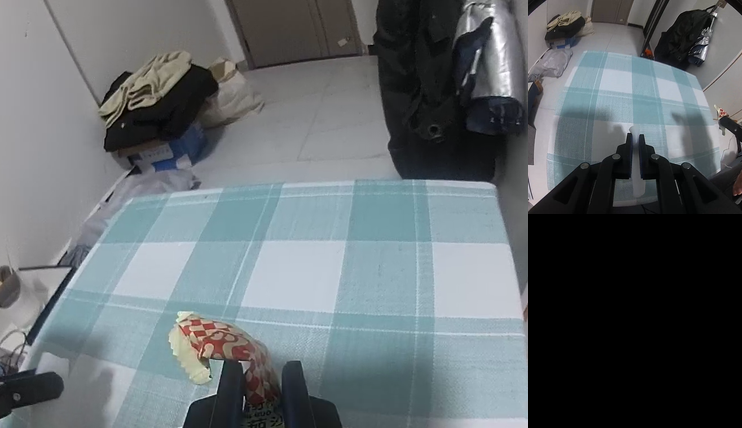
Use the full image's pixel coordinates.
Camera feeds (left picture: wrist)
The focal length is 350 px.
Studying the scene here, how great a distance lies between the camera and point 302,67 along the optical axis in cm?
222.7

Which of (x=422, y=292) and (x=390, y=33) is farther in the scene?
(x=390, y=33)

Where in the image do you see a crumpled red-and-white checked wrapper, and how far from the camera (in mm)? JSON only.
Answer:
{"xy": [223, 348], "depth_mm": 116}

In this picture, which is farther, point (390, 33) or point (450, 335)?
point (390, 33)

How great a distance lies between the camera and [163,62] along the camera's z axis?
4.468 ft

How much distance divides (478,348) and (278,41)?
8.361 ft

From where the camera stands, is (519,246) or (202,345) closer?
(202,345)

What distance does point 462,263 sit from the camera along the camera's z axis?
23.1 centimetres

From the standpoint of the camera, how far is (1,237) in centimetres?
89.3

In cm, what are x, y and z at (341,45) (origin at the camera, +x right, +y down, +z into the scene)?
(53.3, -122.3, 221.7)

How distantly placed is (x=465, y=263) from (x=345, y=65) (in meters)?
2.12

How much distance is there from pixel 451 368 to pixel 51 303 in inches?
32.69

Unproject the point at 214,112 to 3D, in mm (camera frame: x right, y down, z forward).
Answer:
(-226, -486, 1589)

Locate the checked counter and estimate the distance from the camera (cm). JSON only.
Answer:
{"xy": [368, 285], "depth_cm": 24.5}

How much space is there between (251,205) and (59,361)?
25.0 centimetres

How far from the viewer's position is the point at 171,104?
1185mm

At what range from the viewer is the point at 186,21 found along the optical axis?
1898 mm

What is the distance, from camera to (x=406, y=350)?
19.6 centimetres

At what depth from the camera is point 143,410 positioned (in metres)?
0.21
